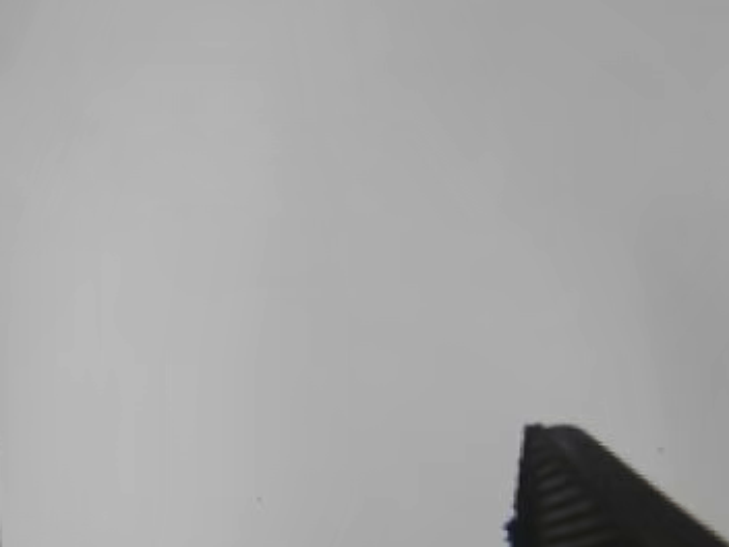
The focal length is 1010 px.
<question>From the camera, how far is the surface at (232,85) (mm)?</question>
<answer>511 mm</answer>
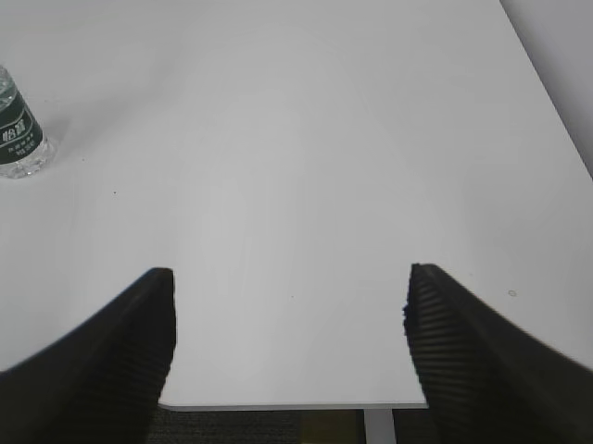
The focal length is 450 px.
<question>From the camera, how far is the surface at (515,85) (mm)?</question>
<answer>553 mm</answer>
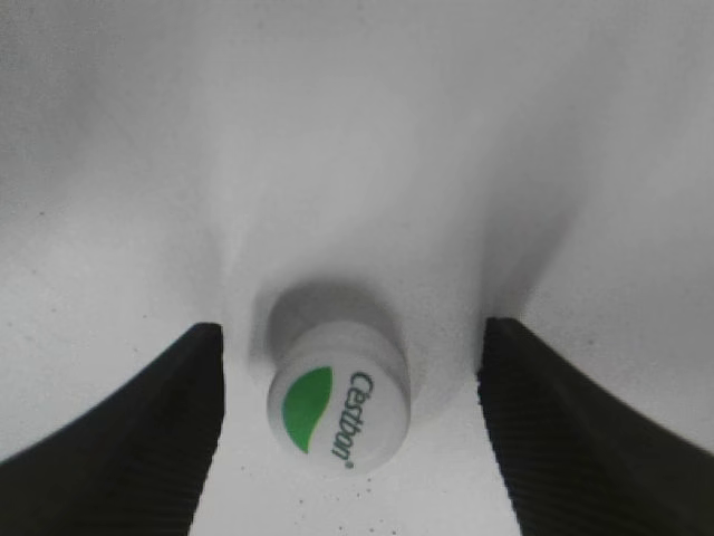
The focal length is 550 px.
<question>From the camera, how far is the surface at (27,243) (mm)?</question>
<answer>126 mm</answer>
